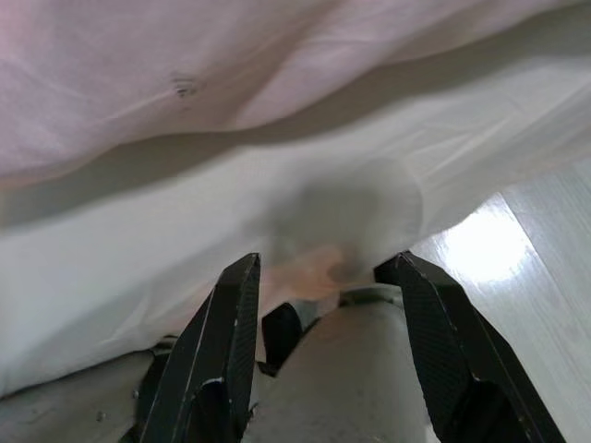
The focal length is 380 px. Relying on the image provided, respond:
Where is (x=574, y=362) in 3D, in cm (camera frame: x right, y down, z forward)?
(38.4, 20.0, 51.6)

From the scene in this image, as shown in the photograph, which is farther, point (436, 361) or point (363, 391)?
point (363, 391)

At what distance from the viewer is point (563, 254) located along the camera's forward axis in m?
0.535

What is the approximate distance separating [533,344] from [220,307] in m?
0.594

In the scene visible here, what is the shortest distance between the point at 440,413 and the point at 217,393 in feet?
0.158

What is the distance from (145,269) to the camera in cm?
20.0

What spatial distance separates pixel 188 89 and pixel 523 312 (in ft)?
1.940

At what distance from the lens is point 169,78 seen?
94 millimetres

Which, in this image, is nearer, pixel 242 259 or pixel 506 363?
pixel 506 363

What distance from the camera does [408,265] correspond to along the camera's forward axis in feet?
0.337

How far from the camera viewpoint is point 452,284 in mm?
88

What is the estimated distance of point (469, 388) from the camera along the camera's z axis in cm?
7.0

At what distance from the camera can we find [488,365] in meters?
0.070

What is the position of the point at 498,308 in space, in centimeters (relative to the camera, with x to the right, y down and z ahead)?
(29.7, 13.5, 54.9)

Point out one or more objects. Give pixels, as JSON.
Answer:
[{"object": "hanging sheet", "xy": [185, 240]}]

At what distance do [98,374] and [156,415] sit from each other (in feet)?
0.881

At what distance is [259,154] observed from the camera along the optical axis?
0.169m

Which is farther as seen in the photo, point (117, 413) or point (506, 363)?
point (117, 413)
